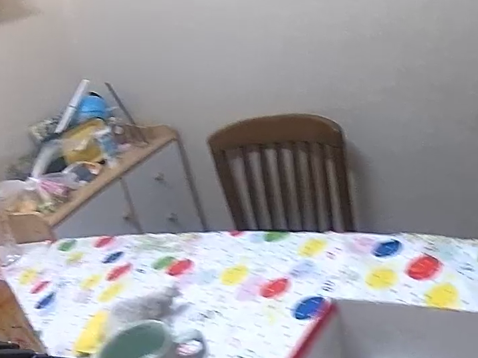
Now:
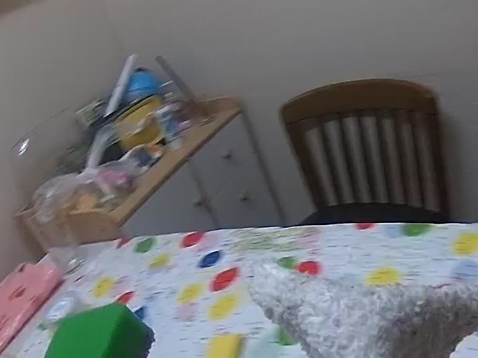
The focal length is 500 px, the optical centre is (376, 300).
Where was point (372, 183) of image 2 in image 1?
[287, 210]
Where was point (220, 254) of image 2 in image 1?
[121, 254]
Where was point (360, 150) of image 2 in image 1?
[278, 180]
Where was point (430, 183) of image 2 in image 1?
[338, 212]
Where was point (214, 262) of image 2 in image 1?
[115, 259]
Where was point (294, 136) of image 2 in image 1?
[220, 164]
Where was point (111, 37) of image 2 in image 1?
[70, 61]
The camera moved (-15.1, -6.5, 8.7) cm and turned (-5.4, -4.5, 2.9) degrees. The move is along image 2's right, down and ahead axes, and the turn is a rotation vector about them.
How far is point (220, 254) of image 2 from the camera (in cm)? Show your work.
Same point in image 1: (121, 254)
Lens distortion: too large to triangulate
Estimated depth ≈ 71.4 cm
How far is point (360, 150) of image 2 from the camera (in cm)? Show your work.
Same point in image 1: (278, 180)
Lens distortion: too large to triangulate
Estimated depth ≈ 127.5 cm
